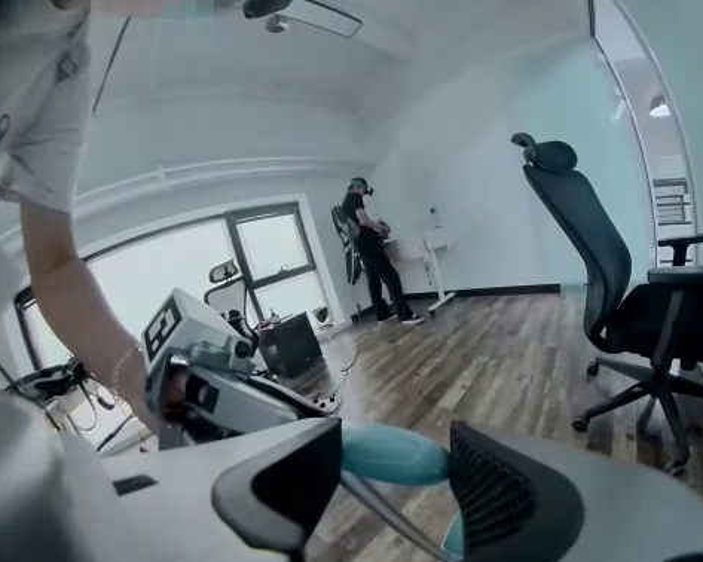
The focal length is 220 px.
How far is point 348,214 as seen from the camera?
2.442 metres

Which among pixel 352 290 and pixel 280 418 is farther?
pixel 352 290

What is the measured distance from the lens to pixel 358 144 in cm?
328.4

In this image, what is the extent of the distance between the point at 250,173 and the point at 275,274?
1.223 metres

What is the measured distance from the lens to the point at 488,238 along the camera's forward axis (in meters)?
2.141

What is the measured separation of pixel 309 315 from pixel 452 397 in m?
2.290

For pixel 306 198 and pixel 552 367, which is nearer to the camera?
pixel 552 367

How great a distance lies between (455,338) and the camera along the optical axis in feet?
5.311

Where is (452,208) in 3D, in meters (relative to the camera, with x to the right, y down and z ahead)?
(1.126, -0.862, 2.389)

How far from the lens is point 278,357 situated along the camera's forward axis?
76.06 inches

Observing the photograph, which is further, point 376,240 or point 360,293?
point 360,293

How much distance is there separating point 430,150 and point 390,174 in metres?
0.680

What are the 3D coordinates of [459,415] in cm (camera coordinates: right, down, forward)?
(48.8, 62.4, 84.1)

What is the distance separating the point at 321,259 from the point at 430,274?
1430mm

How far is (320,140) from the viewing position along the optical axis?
296.8 centimetres

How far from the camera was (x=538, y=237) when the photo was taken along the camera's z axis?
1712 mm

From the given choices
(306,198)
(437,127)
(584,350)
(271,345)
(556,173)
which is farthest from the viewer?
(306,198)

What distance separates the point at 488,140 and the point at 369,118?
184.8cm

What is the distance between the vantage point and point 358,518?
21.16 inches

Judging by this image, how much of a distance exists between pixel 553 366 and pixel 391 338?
4.759 ft

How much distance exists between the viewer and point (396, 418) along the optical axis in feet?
3.284

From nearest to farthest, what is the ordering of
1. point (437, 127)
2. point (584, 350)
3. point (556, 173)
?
point (556, 173) < point (584, 350) < point (437, 127)

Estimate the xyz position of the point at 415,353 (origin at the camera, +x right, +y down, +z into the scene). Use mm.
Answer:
(490, 561, 1635)
